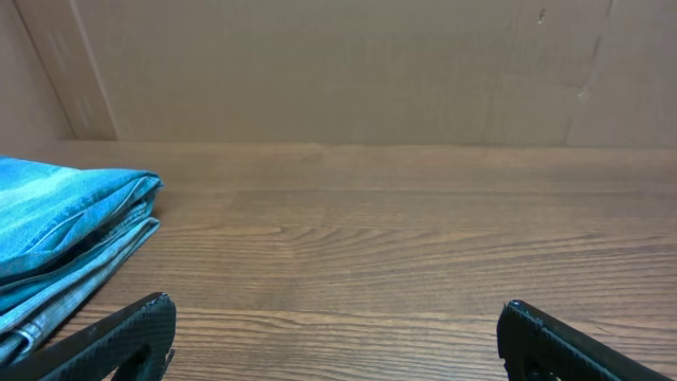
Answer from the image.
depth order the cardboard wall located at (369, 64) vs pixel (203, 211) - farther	cardboard wall located at (369, 64)
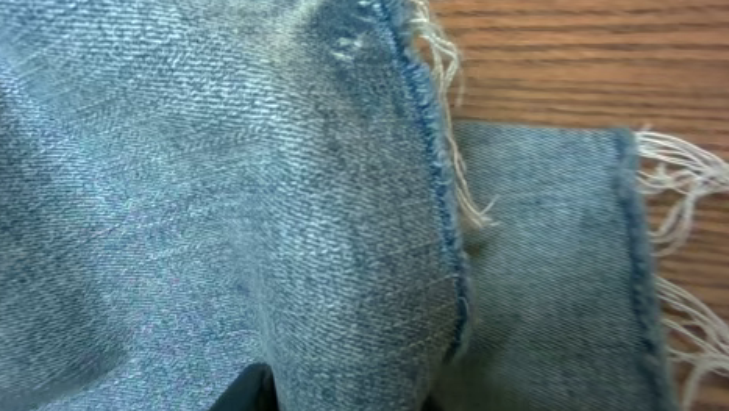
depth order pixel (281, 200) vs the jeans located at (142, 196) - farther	jeans located at (142, 196)
